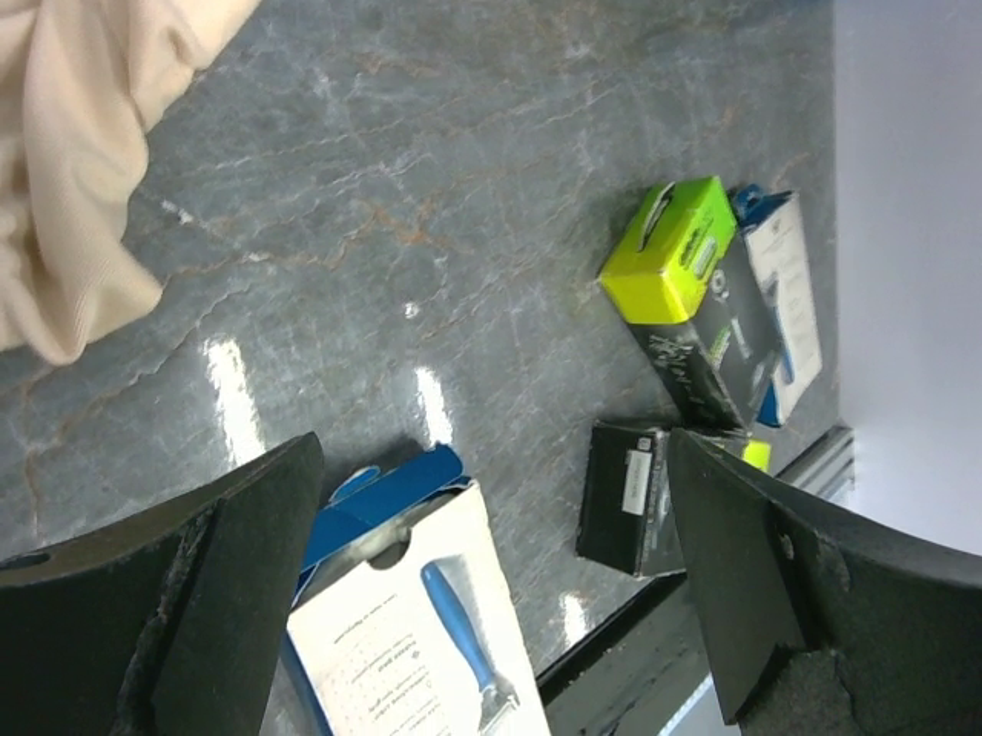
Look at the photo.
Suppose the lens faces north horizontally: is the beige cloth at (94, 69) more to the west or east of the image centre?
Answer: West.
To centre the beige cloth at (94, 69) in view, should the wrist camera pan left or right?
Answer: Left.
